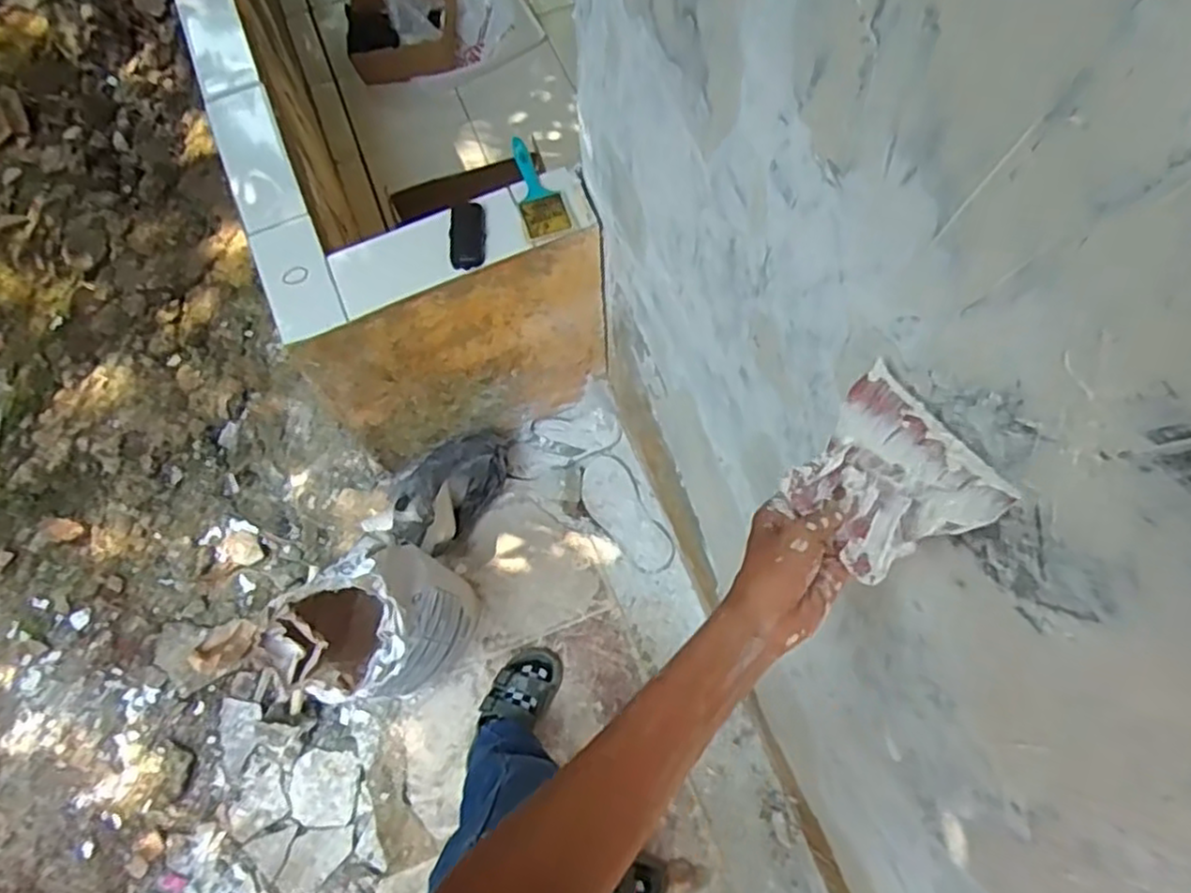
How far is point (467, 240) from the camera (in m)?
1.099
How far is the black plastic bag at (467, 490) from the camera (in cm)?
152.3
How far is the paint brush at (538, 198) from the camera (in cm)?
112.5
